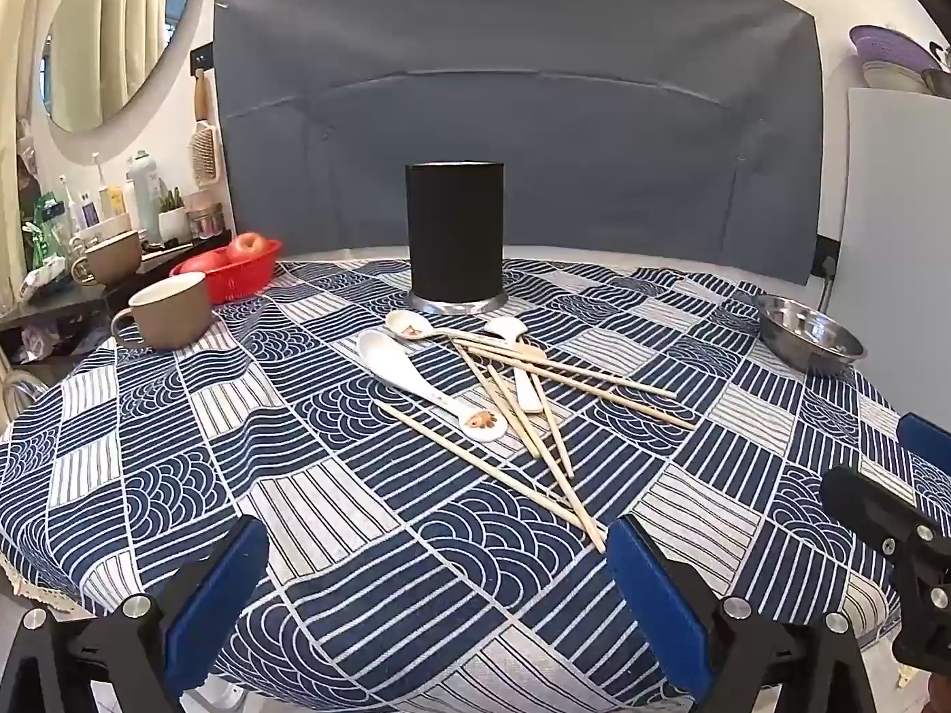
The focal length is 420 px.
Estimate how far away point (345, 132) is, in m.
0.596
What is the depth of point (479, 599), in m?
0.171
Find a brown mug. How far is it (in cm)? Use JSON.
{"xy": [173, 313], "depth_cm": 38.0}
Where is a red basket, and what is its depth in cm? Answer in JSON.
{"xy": [233, 282], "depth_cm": 51.3}
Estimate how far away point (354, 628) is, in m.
0.160
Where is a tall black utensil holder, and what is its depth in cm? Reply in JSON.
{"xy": [453, 199], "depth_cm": 38.0}
